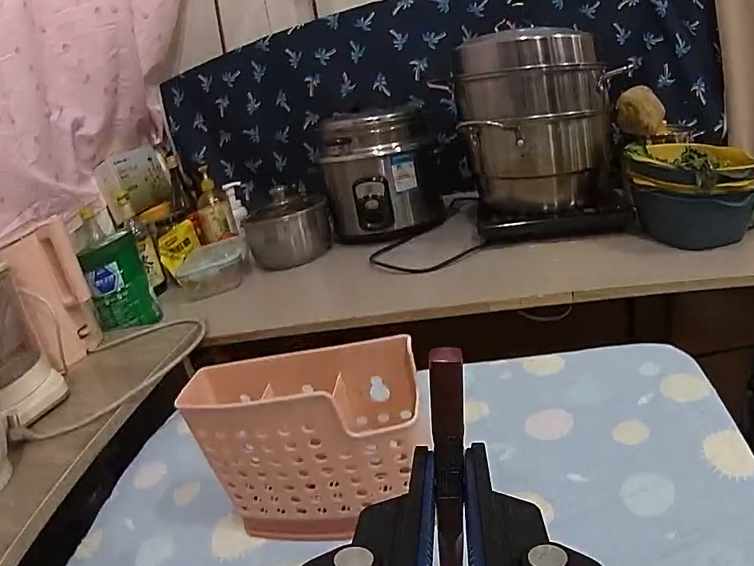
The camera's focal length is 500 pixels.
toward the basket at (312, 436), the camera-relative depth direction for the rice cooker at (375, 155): closer
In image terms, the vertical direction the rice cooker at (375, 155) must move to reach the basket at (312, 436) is down.
